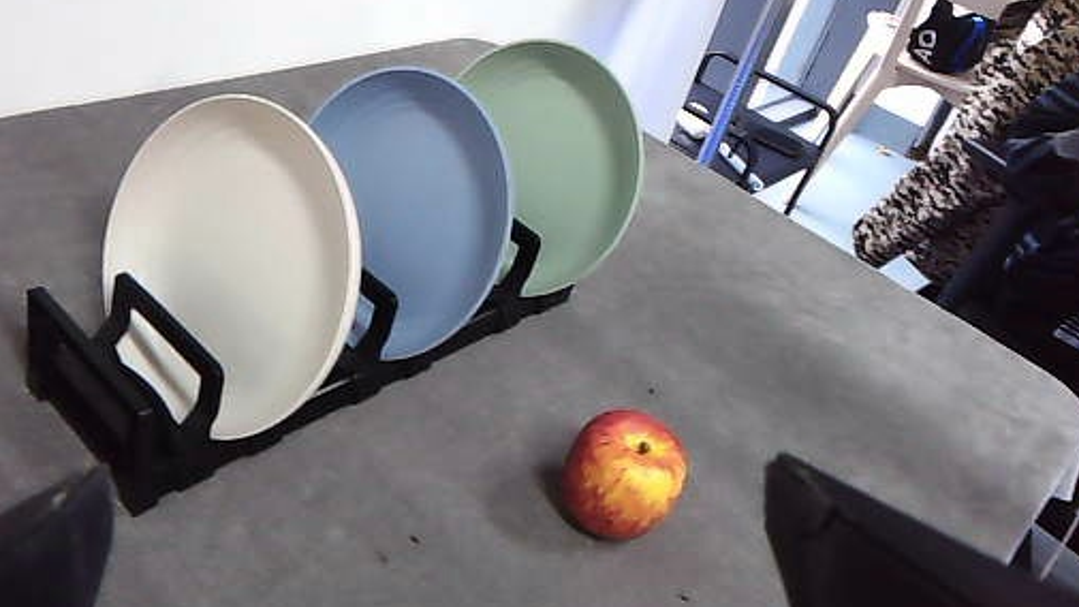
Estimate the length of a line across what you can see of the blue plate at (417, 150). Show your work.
Physical size: about 18.8 cm
Edges: (386, 70), (466, 321)
Apparent size = sqrt((466 - 386)^2 + (321 - 70)^2) = 263 px
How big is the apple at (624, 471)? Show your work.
Physical size: about 8.0 cm
Edges: (594, 532), (652, 418)
Apparent size = sqrt((652 - 594)^2 + (532 - 418)^2) = 128 px
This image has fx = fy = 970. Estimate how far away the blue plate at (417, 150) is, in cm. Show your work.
Distance = focal length * physical size / apparent size = 970 * 18.8 / 263 = 69.3 cm
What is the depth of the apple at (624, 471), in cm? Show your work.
Distance = focal length * physical size / apparent size = 970 * 8.0 / 128 = 60.6 cm
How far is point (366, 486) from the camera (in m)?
0.60
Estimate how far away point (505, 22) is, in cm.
126.9
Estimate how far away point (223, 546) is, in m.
0.54
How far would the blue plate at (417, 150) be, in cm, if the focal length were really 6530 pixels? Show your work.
Distance = focal length * physical size / apparent size = 6530 * 18.8 / 263 = 466.8 cm
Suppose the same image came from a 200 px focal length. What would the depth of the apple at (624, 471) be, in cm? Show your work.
Distance = focal length * physical size / apparent size = 200 * 8.0 / 128 = 12.5 cm
